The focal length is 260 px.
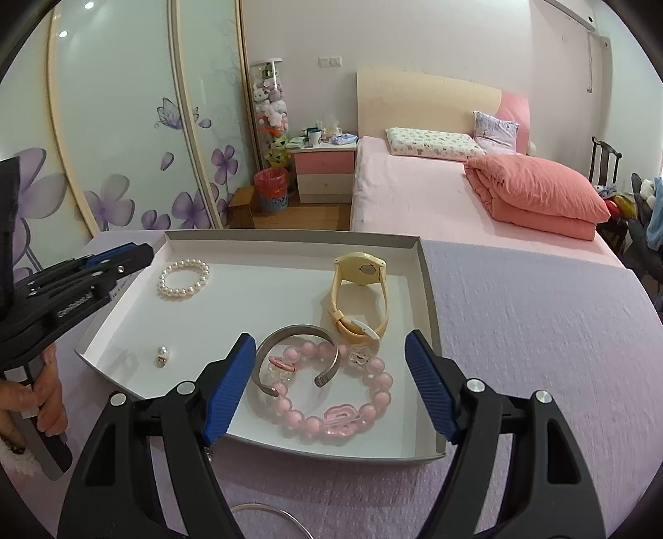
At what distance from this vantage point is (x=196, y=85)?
1.064m

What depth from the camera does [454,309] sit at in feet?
0.726

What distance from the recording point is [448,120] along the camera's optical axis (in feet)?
5.230

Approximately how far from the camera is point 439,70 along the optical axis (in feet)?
4.585

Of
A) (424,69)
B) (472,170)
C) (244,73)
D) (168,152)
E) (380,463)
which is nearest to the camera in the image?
(380,463)

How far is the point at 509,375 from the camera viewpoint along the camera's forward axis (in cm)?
16.1

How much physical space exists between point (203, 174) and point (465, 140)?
1760mm

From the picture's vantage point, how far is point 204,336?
0.691ft

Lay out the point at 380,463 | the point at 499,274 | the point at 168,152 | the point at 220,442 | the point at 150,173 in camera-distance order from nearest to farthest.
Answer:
the point at 380,463 < the point at 220,442 < the point at 499,274 < the point at 150,173 < the point at 168,152

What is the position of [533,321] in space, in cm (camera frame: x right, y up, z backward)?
(20.8, -5.4, -19.6)

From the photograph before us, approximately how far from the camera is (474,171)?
115.3 centimetres

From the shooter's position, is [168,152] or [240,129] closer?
[168,152]

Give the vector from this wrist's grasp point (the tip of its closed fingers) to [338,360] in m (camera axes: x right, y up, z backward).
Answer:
(0.004, -0.027, -0.043)

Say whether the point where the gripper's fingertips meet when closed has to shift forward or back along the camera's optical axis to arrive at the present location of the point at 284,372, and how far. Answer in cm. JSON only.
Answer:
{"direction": "forward", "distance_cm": 4.5}

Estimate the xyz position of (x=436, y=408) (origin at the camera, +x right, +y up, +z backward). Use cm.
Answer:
(3.6, -4.8, -7.4)

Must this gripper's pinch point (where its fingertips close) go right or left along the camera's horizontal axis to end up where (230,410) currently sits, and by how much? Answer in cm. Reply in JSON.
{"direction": "left", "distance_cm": 3.6}

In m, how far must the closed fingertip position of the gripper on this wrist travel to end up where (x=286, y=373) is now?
0.069

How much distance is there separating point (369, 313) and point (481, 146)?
6.101 feet

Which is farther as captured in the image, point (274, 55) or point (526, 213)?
point (274, 55)

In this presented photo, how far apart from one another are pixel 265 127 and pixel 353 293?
76.66 inches

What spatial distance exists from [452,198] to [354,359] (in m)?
1.081

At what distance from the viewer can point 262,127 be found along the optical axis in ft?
5.716

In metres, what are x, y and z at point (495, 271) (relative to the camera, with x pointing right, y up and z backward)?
(0.193, -0.003, -0.256)

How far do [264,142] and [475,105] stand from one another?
1745 mm

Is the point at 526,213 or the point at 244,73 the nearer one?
the point at 526,213

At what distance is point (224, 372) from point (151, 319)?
21.5cm

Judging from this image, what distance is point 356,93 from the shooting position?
1.642 meters
